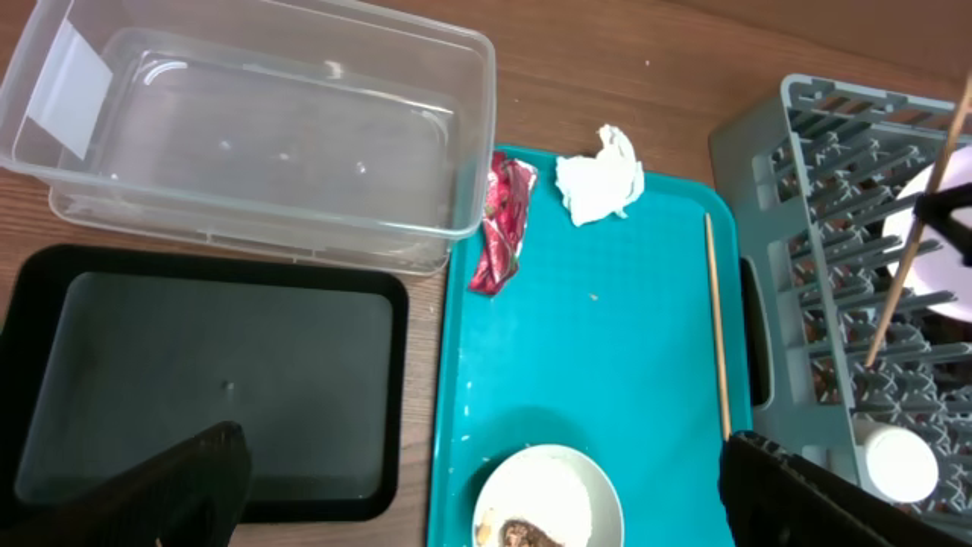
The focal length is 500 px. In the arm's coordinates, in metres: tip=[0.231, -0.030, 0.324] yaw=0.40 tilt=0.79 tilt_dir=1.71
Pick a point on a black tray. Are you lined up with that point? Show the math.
Black tray: pixel (213, 382)
Going straight down, the gripper lands at: (380, 431)
Error right in the image ≈ -0.131 m
Error up in the image ≈ 0.035 m
Image right, in the arm's axes = (cos(yaw), sin(yaw)) = (cos(0.40), sin(0.40)) = (0.921, 0.389)
Image up, in the arm's axes = (-sin(yaw), cos(yaw)) = (-0.389, 0.921)
Move = error right · image right + error up · image up = -0.131 · (0.921, 0.389) + 0.035 · (-0.389, 0.921) = (-0.134, -0.019) m
New position = tip + move = (0.231, -0.030) + (-0.134, -0.019) = (0.097, -0.049) m
Length of the move = √((-0.134)² + (-0.019)²) = 0.135 m
Lined up (within 0.02 m)? 0.135 ≥ 0.02, so no
